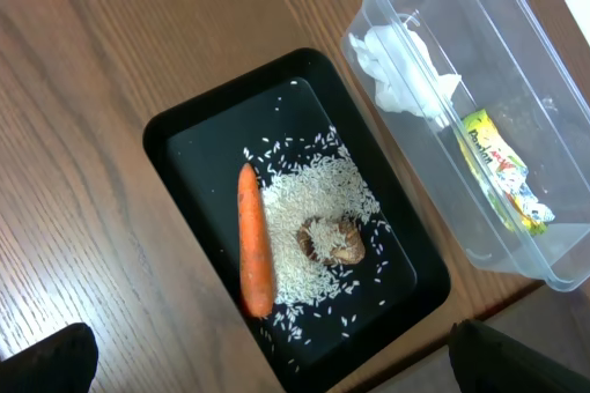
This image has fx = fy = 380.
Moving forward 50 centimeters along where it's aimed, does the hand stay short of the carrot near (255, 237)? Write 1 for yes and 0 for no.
0
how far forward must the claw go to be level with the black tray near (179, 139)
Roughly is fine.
Still 0.27 meters.
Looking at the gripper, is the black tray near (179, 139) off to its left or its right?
left
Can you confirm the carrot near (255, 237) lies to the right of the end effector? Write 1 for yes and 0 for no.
0
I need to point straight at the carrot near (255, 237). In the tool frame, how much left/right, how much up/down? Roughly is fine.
Shift 0.02 meters left and 0.10 meters down.
